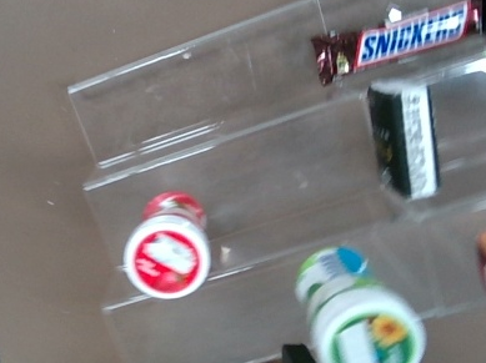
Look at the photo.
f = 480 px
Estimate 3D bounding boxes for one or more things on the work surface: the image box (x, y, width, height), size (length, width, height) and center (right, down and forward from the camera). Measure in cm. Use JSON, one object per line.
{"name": "white plastic object", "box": [124, 192, 87, 107], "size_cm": [5.5, 5.3, 17.3], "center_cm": [-5.6, 3.1, 39.5]}

